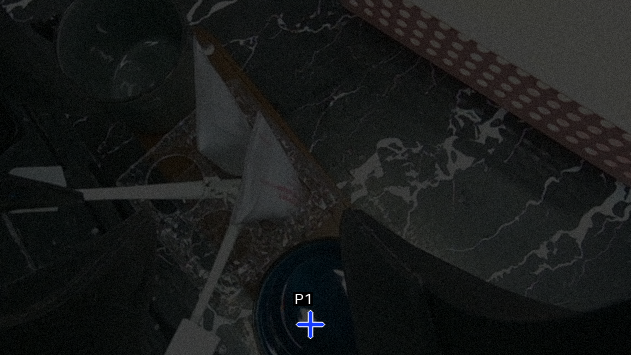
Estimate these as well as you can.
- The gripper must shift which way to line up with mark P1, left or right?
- Right
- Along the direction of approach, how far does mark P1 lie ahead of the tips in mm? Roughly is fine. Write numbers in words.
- Thirty-four millimetres
